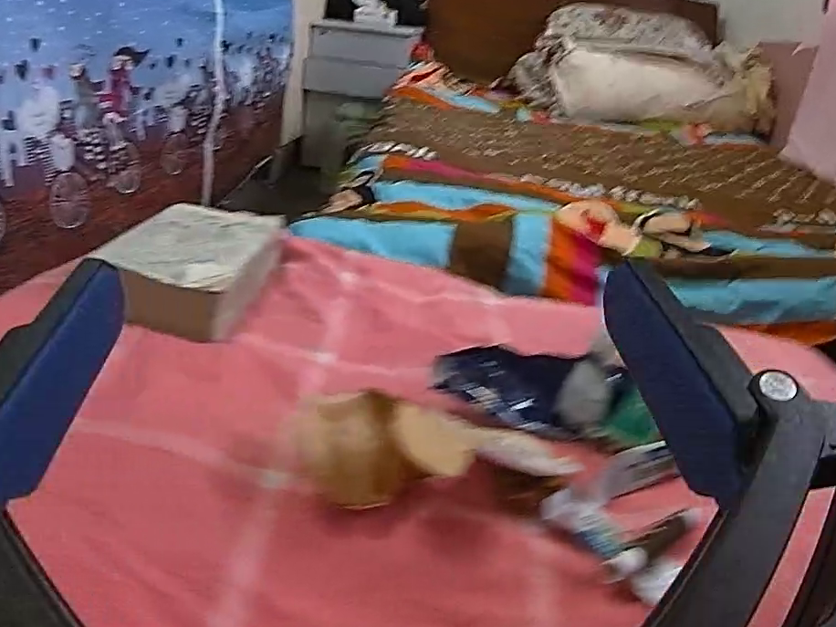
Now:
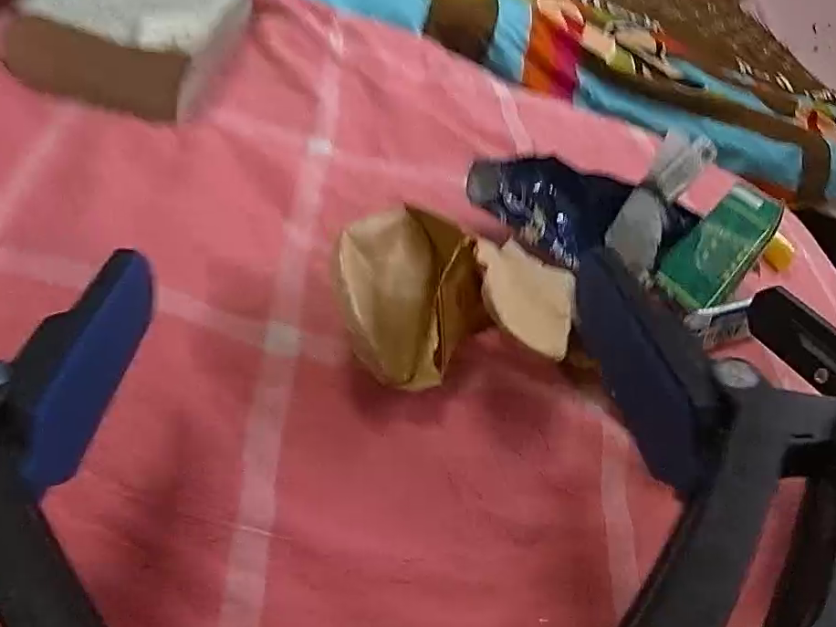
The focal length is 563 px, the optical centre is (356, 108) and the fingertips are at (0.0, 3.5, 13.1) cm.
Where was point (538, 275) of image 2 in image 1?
[450, 427]
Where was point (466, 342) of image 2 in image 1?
[414, 482]
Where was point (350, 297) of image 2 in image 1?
[314, 448]
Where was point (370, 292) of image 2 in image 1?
[330, 444]
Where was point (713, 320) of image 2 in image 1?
[648, 454]
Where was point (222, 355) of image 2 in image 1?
[229, 486]
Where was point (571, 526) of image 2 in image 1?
[499, 616]
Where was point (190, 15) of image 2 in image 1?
[223, 262]
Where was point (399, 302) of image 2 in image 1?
[356, 452]
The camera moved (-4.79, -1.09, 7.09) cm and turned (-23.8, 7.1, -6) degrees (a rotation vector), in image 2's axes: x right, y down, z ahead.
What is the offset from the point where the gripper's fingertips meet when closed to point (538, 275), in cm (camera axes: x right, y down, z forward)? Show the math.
Same point in image 1: (450, 427)
Lens distortion: significant, but it mostly cancels in the depth
With the camera's turn undone = (450, 427) rotated by (23.8, -7.1, 6) degrees = (353, 166)
Parallax in x = 353 - 538 = -185 px
Pixels from centre = 353 - 356 = -3 px
Depth = (focal length · move right - pixels from centre · move ahead) / parallax = (563 · (-4.79) - (-3) · 7.09) / (-185) = (-2696.77 - (-21.27)) / (-185) = -2675.5 / (-185) = 14.5 cm
Right of the camera ≈ 5.0 cm
Down from the camera ≈ 4.6 cm
From the fingertips = (right, down, depth) - fingertips = (5.0, 4.6, 14.5) - (0.0, 3.5, 13.1) = (5.0, 1.1, 1.4) cm
If I closed now, would that point be between the fingertips? no
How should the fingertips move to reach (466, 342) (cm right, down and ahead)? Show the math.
Same point in image 1: (414, 482)
Lens distortion: significant, but it mostly cancels in the depth
With the camera's turn undone = (414, 482) rotated by (23.8, -7.1, 6) degrees = (318, 205)
Parallax in x = 318 - 466 = -148 px
Pixels from centre = 318 - 356 = -38 px
Depth = (focal length · move right - pixels from centre · move ahead) / parallax = (563 · (-4.79) - (-38) · 7.09) / (-148) = (-2696.77 - (-269.42)) / (-148) = -2427.35 / (-148) = 16.4 cm
Right of the camera ≈ 3.5 cm
Down from the camera ≈ 7.4 cm
From the fingertips = (right, down, depth) - fingertips = (3.5, 7.4, 16.4) - (0.0, 3.5, 13.1) = (3.5, 3.9, 3.3) cm
If I closed now, would that point be between the fingertips? no
